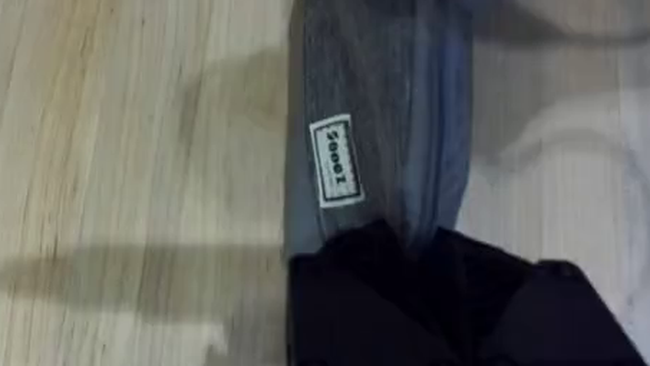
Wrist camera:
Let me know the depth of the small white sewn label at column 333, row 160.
0.214 meters
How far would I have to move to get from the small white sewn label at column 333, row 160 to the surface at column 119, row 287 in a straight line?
0.114 meters
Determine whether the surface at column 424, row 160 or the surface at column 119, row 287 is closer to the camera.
the surface at column 424, row 160
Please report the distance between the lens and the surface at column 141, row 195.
0.241 meters
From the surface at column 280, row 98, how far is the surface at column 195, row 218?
0.075 meters
